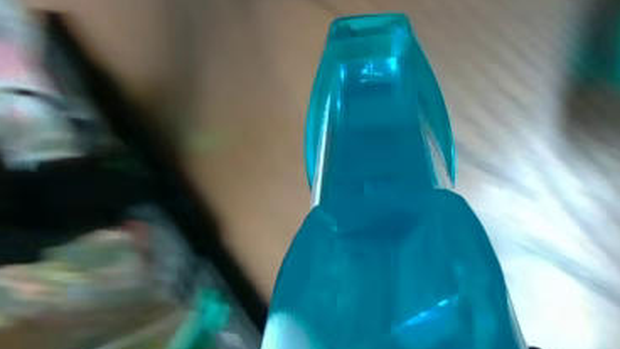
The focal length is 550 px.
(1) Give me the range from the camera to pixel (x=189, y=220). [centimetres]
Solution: The camera is 43 centimetres from pixel (x=189, y=220).
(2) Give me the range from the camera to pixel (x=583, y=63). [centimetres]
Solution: The camera is 20 centimetres from pixel (x=583, y=63).
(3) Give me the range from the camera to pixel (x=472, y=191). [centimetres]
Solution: The camera is 24 centimetres from pixel (x=472, y=191).
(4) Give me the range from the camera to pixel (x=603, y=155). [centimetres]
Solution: The camera is 20 centimetres from pixel (x=603, y=155).
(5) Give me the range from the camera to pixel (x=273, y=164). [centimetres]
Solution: The camera is 35 centimetres from pixel (x=273, y=164).
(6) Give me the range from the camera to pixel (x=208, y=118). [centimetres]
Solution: The camera is 39 centimetres from pixel (x=208, y=118).
